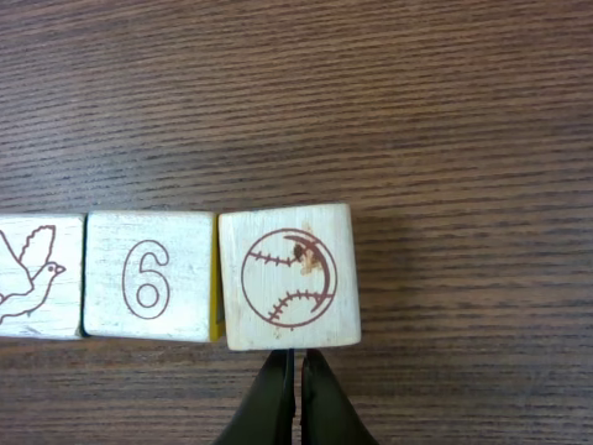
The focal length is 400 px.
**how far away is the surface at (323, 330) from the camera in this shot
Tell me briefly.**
Roughly 8.5 centimetres.

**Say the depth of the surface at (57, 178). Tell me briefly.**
Somewhere near 12.9 centimetres.

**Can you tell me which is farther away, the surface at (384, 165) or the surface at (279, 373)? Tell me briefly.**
My answer is the surface at (384, 165).

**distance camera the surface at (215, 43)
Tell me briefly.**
12.4 centimetres, roughly.

